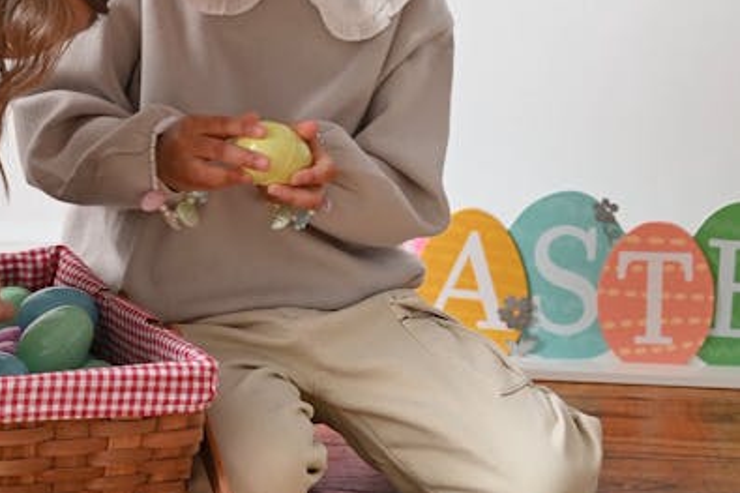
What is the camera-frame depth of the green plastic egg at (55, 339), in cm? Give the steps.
Opposite edges: (18, 338), (94, 338)
Real size parallel to the image plane ≈ 5.9 cm
Apparent size = 94 - 18 = 76 px
Focal length ≈ 2000 px
Distance = focal length × real size / apparent size = 2000 × 5.9 / 76 = 155.3 cm
